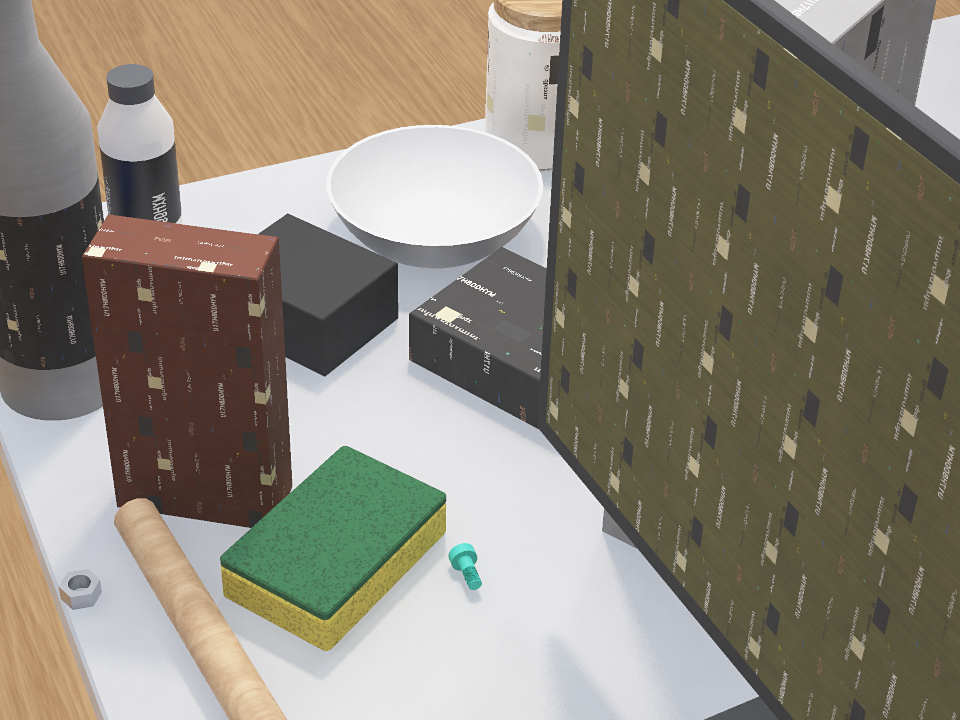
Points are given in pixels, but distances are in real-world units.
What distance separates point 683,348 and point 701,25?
0.152 meters

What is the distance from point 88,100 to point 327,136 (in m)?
0.351

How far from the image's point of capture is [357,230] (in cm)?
119.9

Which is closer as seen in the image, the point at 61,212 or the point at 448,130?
the point at 61,212

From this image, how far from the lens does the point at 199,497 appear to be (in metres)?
1.032

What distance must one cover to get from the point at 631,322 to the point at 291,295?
1.171 feet

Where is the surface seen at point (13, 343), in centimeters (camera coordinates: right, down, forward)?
(-27.5, -1.0, 107.4)

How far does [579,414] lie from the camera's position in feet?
2.985

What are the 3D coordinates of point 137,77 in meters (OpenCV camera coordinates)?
(-0.222, -0.183, 1.184)

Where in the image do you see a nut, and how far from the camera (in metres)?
[80,582], 0.999 metres

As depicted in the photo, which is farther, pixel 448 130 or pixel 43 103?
pixel 448 130

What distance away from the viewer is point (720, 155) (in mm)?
723

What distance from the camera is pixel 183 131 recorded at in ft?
8.246

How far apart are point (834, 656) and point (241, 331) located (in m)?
0.361

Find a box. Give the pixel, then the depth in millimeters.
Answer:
(330, 294), 1137 millimeters

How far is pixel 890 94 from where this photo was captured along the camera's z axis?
2.042 feet

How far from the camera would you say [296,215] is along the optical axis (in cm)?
128.3

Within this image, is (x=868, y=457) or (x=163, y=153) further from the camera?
(x=163, y=153)

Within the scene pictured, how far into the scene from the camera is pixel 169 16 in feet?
9.065
